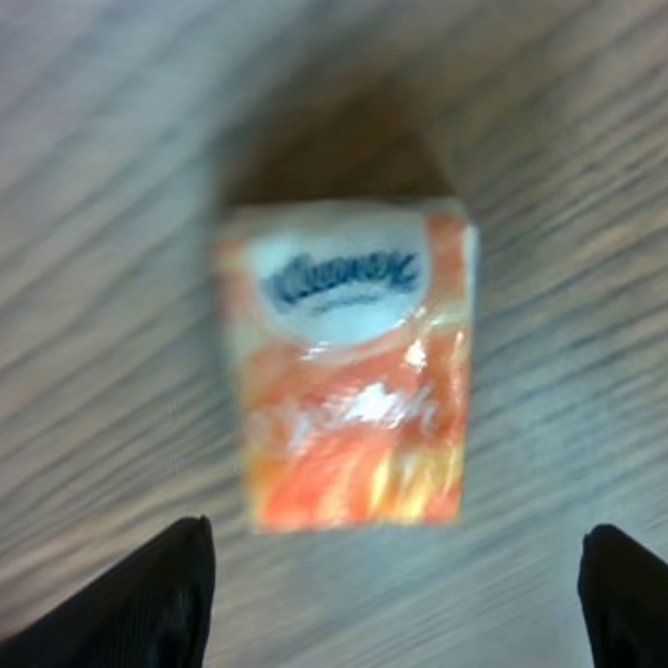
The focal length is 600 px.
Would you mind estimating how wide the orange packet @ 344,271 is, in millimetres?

It measures about 48 mm.

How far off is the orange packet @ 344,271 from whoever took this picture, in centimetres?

The orange packet @ 344,271 sits about 11 cm away.

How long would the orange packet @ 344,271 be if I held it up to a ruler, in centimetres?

Maybe 7 cm.

